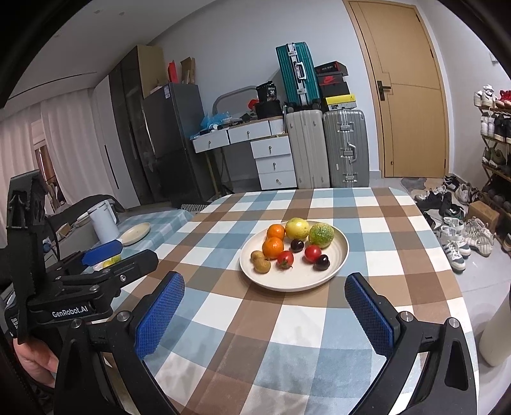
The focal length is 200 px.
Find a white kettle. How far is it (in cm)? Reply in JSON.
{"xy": [103, 223], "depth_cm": 85.4}
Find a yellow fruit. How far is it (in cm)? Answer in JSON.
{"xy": [297, 228], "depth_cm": 39.5}
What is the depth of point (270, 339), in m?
0.231
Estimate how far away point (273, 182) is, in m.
1.975
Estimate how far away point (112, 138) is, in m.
2.536
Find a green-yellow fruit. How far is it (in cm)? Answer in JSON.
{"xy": [321, 236], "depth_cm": 36.0}
